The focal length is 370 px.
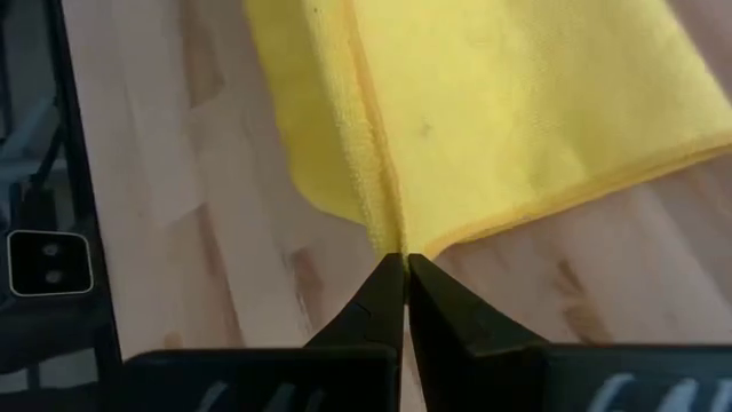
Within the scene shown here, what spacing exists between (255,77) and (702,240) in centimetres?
25.0

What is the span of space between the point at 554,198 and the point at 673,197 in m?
0.048

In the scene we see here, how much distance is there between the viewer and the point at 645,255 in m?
0.156

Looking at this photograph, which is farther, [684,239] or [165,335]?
[165,335]

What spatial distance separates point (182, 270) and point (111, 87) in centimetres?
16.5

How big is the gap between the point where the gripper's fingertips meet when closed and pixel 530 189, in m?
0.087

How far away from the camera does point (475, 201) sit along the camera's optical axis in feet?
0.554

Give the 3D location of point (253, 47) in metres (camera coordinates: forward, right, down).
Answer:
(0.245, -0.079, -0.106)

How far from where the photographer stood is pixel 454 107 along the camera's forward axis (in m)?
0.176

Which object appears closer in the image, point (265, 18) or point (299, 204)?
point (299, 204)

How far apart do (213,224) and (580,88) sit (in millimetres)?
213

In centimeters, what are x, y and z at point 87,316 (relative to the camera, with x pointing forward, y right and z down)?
(24.5, -19.0, 7.2)

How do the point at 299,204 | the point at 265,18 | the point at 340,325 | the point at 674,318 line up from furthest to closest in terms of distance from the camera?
1. the point at 265,18
2. the point at 299,204
3. the point at 674,318
4. the point at 340,325

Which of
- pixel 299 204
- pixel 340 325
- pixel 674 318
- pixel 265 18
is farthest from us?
pixel 265 18

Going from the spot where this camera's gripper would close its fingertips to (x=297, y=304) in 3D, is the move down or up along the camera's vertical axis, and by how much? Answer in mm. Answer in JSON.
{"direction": "down", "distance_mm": 35}

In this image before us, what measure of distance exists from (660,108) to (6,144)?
45.1cm

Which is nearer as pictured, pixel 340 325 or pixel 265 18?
pixel 340 325

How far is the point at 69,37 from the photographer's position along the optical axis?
315 millimetres

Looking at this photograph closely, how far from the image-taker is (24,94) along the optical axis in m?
0.318

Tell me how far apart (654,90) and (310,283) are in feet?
0.604

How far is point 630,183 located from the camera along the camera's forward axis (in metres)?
0.158

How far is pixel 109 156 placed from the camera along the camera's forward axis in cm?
27.3

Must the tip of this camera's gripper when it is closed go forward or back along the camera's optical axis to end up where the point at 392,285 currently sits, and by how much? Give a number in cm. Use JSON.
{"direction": "back", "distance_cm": 2.6}

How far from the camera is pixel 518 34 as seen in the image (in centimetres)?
17.6

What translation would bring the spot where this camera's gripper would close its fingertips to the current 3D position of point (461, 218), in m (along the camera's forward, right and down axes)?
(0.059, 0.030, -0.014)

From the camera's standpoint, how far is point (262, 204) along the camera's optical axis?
8.76 inches

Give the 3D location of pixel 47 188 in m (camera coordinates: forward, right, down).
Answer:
(0.278, -0.246, -0.015)
